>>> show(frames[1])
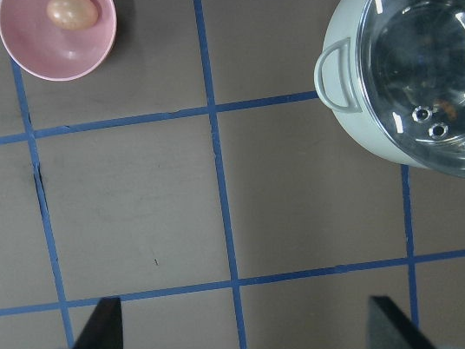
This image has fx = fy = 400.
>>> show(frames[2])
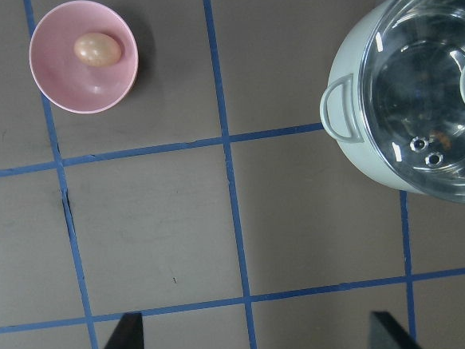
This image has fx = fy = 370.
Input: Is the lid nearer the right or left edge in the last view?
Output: Right.
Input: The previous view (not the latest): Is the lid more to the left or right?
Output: Right.
